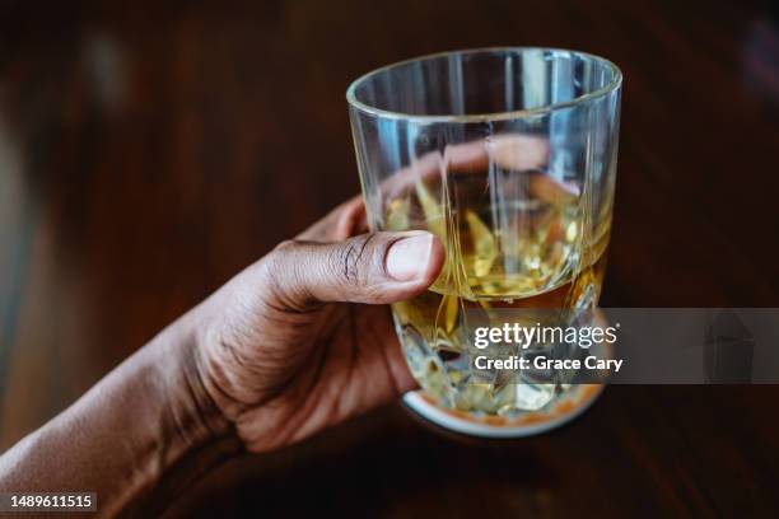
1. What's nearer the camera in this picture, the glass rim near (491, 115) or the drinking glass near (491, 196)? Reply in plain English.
Comparing how far the glass rim near (491, 115) and the drinking glass near (491, 196) are from the camera, the nearer is the glass rim.
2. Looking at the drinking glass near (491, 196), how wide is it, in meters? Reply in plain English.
Side to side, the width of the drinking glass near (491, 196) is about 0.076 meters.
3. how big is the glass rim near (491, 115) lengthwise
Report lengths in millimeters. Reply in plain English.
Judging from the image, the glass rim near (491, 115) is about 77 millimeters long.
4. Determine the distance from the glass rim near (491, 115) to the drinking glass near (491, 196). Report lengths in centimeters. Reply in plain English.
The actual distance between the glass rim near (491, 115) and the drinking glass near (491, 196) is close to 5.4 centimeters.
